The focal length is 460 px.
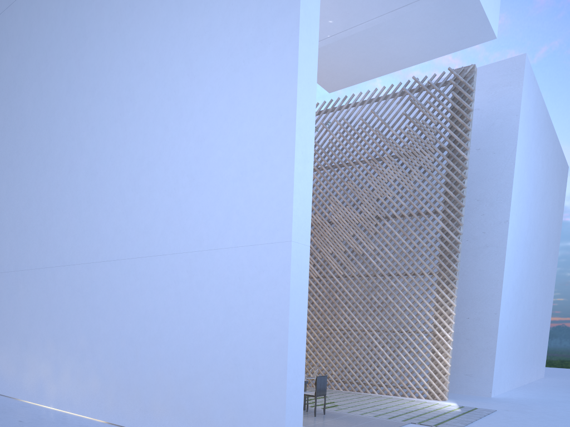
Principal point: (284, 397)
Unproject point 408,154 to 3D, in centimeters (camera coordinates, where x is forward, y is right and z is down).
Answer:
(604, 163, -320)

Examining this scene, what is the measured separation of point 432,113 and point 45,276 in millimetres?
5063

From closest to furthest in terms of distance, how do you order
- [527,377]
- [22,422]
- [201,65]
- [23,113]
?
[201,65]
[22,422]
[23,113]
[527,377]

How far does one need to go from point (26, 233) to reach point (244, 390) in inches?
128

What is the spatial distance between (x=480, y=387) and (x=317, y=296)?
278cm

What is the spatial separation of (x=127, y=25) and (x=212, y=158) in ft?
4.65

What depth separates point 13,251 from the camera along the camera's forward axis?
4825 millimetres

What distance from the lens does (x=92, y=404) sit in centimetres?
417

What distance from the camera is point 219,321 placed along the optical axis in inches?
122

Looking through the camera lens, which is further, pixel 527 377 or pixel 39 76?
pixel 527 377

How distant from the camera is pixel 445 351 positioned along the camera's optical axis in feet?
19.9

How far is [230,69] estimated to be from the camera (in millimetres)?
2839

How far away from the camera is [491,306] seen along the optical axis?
21.7 feet

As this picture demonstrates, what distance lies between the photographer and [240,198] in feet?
9.47

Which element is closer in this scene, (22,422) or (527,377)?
(22,422)

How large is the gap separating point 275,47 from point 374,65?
3.47 m

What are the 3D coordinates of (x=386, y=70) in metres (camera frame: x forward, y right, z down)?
(5.42, 1.20, -3.88)

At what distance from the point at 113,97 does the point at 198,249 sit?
1.56 m

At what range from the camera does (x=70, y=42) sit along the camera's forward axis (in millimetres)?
3841

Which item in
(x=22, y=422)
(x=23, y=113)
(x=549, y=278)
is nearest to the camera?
(x=22, y=422)

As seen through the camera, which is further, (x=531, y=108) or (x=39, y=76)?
(x=531, y=108)

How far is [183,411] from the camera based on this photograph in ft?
11.2

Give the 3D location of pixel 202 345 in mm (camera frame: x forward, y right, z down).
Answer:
(3221, -577, -365)
